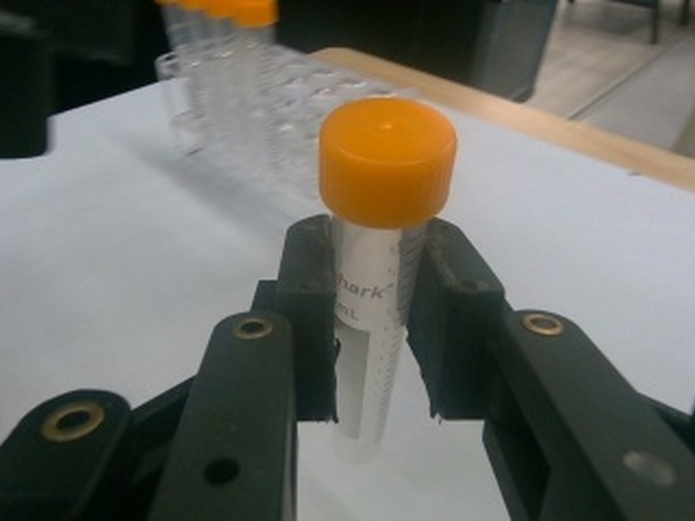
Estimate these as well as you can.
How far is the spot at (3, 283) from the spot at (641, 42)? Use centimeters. about 342.7 cm
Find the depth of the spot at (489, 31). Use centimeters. about 140.7 cm
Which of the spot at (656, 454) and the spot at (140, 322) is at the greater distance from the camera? the spot at (140, 322)
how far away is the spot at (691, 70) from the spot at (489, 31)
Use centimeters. about 171.5 cm
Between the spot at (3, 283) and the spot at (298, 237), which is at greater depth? the spot at (3, 283)
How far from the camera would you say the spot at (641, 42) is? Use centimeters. about 278.7 cm
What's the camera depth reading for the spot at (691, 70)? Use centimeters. about 244.0 cm
